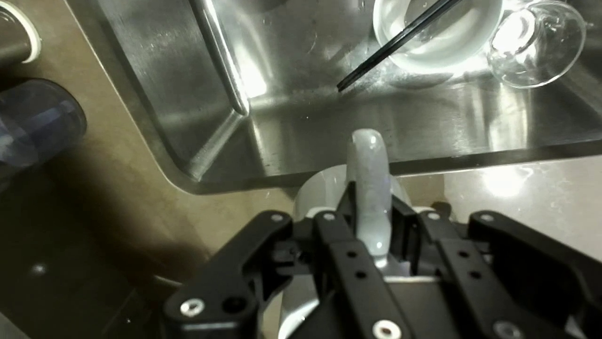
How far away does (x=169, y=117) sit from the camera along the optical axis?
34.8cm

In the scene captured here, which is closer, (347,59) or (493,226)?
(493,226)

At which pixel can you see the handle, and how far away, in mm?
[372,188], 143 mm

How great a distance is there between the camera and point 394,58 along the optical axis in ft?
1.100

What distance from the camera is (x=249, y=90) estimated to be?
460mm

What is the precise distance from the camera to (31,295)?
328 millimetres

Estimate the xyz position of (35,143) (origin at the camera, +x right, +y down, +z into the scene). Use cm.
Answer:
(-20.5, -2.0, 26.5)

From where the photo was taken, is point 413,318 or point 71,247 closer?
point 413,318

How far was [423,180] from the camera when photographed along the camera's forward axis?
10.95 inches

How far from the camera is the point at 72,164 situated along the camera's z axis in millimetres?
344

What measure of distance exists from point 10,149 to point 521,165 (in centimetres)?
37.1

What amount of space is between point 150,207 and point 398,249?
296 mm

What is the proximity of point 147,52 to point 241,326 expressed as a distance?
1.037 feet

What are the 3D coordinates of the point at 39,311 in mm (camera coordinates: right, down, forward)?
(-254, 136, 333)

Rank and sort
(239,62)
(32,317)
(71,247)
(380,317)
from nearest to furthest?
(380,317)
(32,317)
(71,247)
(239,62)

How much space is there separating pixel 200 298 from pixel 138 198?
306 mm

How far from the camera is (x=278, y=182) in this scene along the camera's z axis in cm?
31.7

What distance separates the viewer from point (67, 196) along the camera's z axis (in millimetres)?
368
